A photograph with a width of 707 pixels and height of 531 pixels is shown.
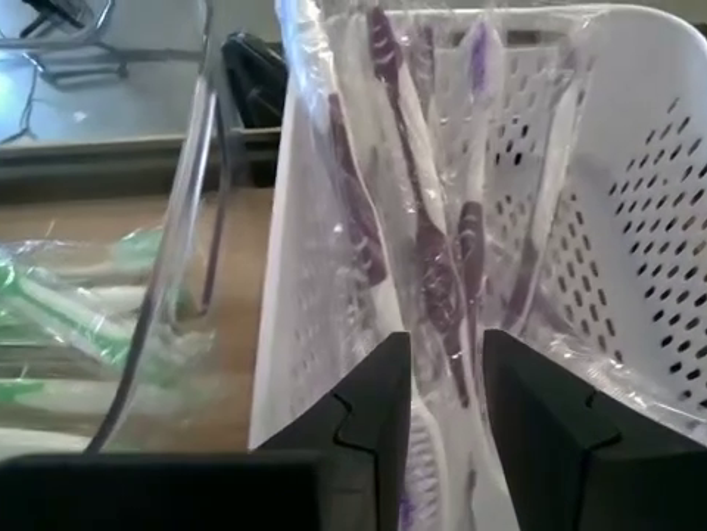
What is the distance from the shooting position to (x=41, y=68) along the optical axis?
1688 millimetres

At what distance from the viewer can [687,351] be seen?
0.541 feet

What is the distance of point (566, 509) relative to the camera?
0.199ft

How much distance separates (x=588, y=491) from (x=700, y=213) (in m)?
0.149

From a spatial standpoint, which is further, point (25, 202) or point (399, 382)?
point (25, 202)

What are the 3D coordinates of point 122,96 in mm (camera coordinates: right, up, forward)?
(-721, 533, 1590)

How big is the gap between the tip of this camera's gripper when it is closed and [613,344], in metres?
0.120

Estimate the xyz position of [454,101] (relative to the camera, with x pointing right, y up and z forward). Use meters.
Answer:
(0.038, 0.062, 0.176)

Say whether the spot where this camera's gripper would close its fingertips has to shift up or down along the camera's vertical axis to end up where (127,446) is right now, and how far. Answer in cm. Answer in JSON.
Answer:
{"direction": "down", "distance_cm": 4.5}

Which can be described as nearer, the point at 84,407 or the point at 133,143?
the point at 84,407

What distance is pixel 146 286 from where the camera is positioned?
21.0cm

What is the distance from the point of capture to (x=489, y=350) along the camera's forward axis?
93mm

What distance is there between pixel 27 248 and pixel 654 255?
0.272 meters

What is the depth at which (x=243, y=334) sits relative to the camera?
0.694 ft

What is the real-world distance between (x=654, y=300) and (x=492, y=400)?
134mm

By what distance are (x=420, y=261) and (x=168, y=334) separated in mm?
108

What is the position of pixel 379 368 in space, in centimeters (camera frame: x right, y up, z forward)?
(0.5, -1.8, 8.3)

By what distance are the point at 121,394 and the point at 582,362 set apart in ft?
0.571

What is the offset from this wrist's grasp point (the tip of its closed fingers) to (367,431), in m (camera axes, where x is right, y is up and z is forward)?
(-0.021, -0.003, -0.045)

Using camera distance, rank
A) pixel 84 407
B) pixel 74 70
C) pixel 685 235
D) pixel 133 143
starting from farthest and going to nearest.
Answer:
1. pixel 74 70
2. pixel 133 143
3. pixel 84 407
4. pixel 685 235

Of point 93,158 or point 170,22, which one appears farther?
point 170,22

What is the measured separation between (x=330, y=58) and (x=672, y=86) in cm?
13.1

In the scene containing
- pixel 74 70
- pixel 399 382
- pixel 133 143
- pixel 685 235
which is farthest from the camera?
pixel 74 70

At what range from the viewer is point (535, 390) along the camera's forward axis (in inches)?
2.80

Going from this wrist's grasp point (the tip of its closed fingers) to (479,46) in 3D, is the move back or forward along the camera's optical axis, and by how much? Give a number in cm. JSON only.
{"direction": "forward", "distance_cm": 6.3}

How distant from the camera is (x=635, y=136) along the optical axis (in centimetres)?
19.2

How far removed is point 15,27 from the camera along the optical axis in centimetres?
179.6
